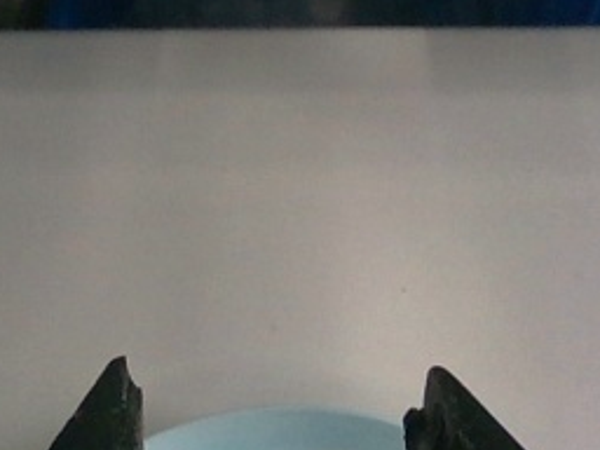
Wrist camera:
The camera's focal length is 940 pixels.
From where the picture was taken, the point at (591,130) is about 37.3 centimeters away.
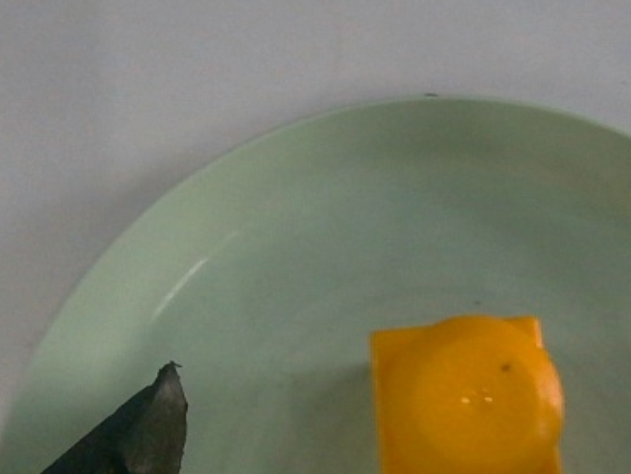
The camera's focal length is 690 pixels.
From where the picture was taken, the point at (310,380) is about 15.2 centimeters away.
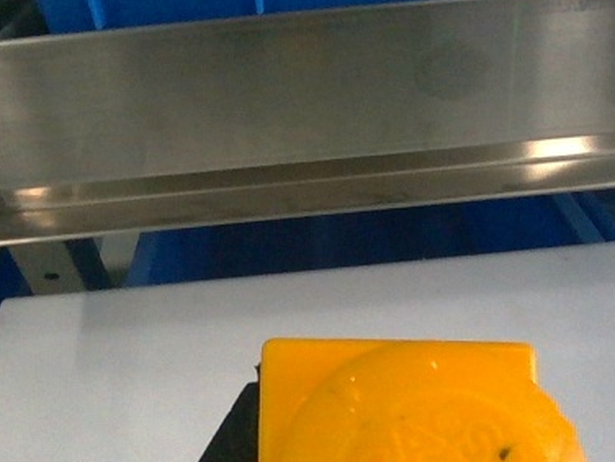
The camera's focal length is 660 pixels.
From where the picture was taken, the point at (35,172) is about 30.5 centimeters away.
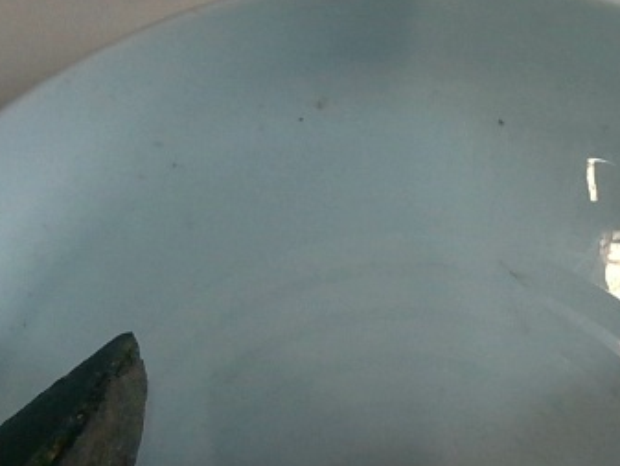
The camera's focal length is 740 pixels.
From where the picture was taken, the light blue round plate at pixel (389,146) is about 11.8 centimeters away.
